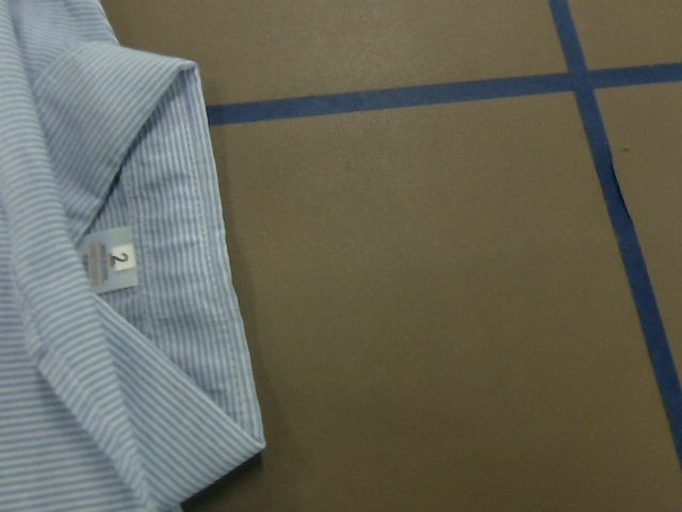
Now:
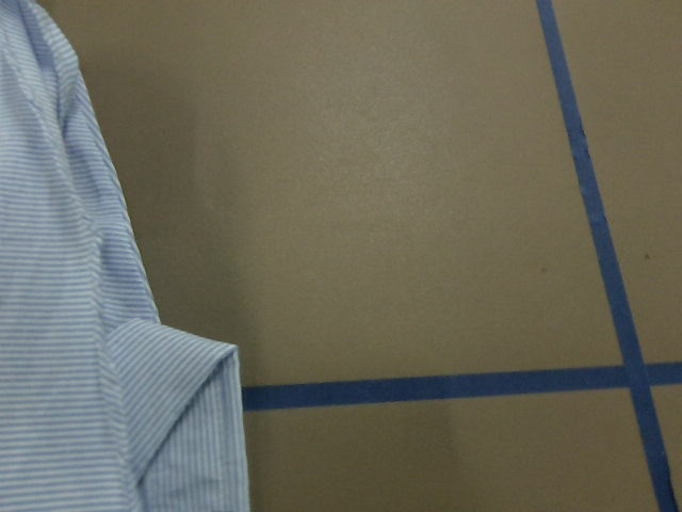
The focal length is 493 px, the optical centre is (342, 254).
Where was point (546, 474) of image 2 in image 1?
[496, 163]
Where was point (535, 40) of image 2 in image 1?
out of view
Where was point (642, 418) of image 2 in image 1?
[586, 115]
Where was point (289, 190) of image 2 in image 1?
out of view
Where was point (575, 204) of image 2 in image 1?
out of view
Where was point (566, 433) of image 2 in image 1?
[514, 130]
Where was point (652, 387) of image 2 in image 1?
[596, 90]
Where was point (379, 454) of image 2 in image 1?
[341, 154]
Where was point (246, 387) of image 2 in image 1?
[212, 103]
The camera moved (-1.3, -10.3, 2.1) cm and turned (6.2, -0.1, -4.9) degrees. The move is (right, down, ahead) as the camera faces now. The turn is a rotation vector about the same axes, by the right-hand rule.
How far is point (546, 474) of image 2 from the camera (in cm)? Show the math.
Same point in image 1: (496, 163)
Lens distortion: small
With the camera's turn undone = (496, 163) rotated by (-6.2, 0.1, 4.9) degrees = (500, 230)
Disparity in y = 230 − 474 = -244 px
Pixels from centre = 230 − 254 = -24 px
Depth = (focal length × move down − pixels from centre × move ahead) ÷ disparity = (493 × (-10.3) − (-24) × 2.1) ÷ (-244) = (-5077.9 − (-50.4)) ÷ (-244) = -5027.5 ÷ (-244) = 20.6 cm
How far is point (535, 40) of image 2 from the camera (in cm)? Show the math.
Same point in image 1: out of view, so can't triangulate
Depth by eye ≈ 29.2 cm
